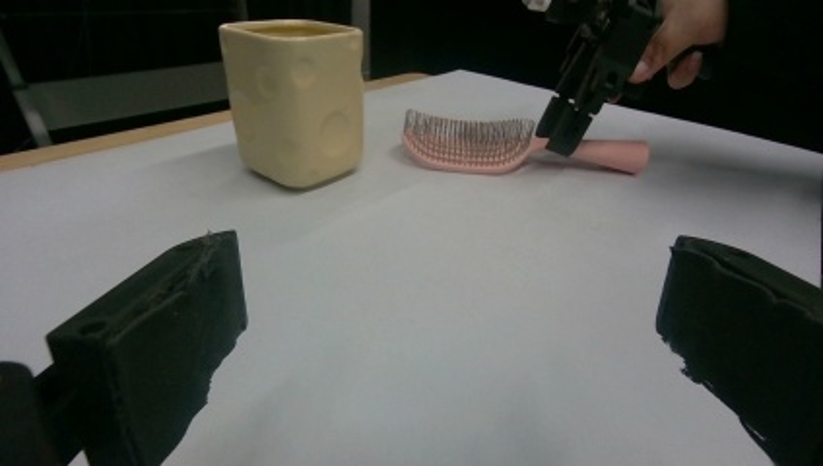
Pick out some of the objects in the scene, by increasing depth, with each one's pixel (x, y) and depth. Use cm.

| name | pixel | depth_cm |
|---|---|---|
| yellow cup | [294, 86] | 27.8 |
| pink hairbrush | [492, 146] | 37.5 |

